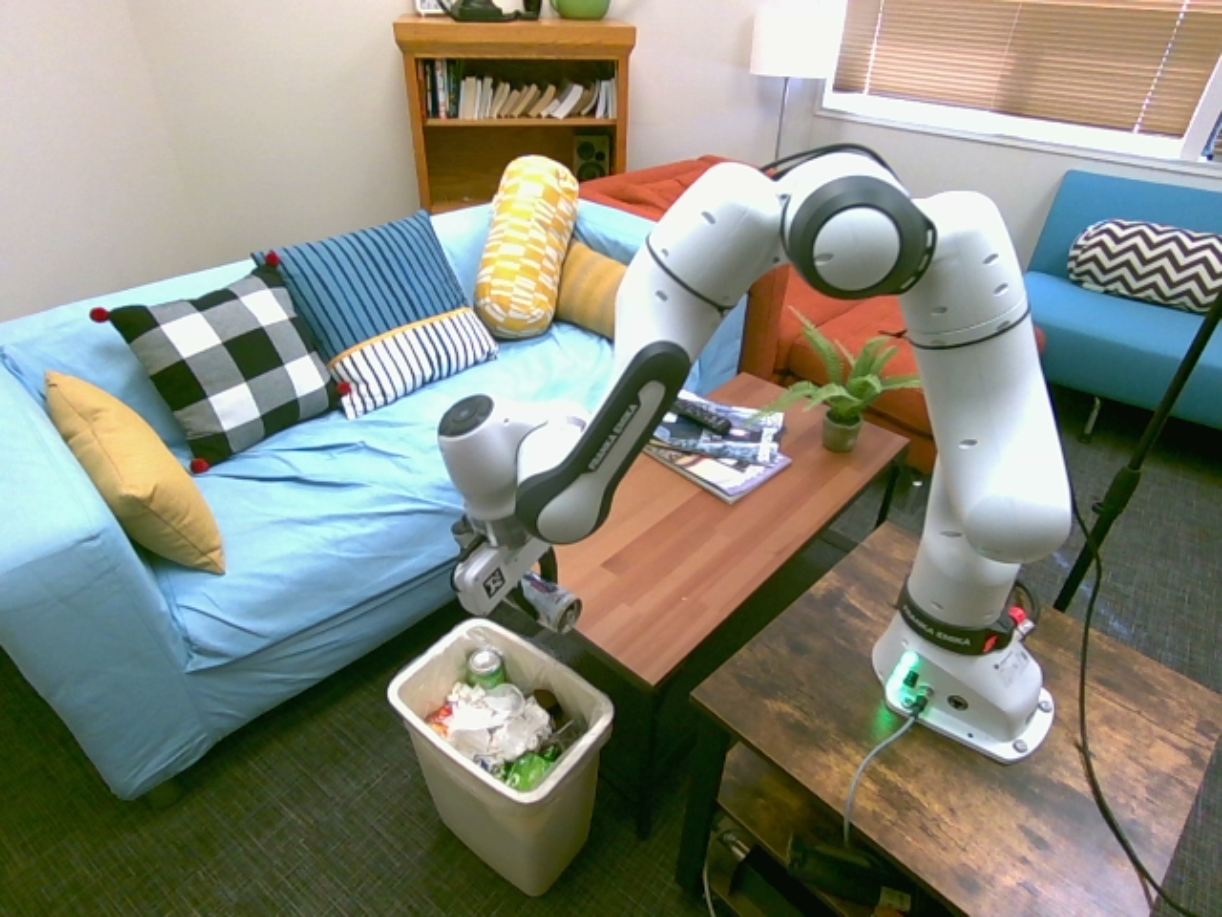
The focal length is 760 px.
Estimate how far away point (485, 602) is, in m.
0.932
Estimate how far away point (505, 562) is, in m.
0.944
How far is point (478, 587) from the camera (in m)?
0.912
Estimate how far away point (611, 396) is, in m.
0.742
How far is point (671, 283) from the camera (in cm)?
71.8
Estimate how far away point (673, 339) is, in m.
0.728
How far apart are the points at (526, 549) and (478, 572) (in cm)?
8.2
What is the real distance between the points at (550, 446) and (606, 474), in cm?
7.9
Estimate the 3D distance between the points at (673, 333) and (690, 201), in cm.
12.1
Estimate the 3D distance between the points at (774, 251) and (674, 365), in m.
0.143
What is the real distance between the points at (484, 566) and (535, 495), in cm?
17.7
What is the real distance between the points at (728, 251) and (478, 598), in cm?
50.2
